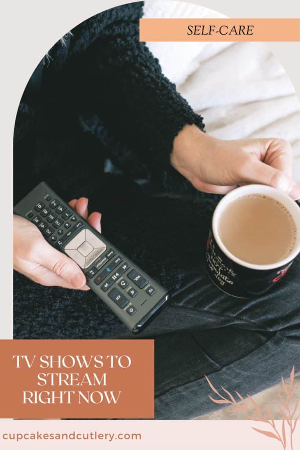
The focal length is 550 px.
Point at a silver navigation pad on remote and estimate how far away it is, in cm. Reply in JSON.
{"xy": [85, 248], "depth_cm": 62.1}
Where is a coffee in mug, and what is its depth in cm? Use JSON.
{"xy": [258, 229], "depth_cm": 55.1}
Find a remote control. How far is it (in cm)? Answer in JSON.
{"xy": [94, 259], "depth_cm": 61.6}
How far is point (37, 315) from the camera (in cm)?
60.8
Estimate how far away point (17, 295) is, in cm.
61.1
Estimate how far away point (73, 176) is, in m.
0.67
